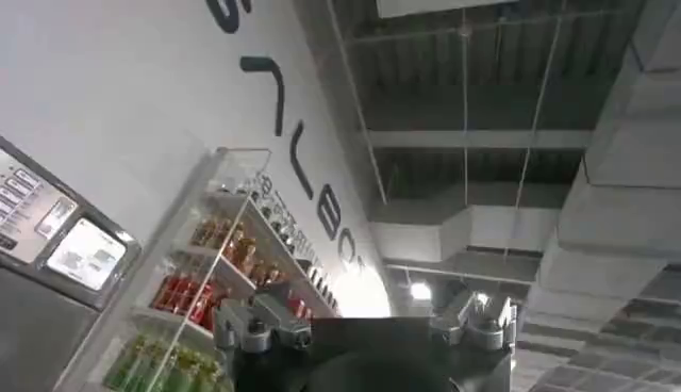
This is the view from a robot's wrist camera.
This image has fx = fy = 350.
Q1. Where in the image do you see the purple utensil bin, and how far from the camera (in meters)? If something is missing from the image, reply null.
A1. null

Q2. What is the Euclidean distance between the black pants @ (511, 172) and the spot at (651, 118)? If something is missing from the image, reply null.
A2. null

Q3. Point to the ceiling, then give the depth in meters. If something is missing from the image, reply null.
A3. (500, 108), 3.78 meters

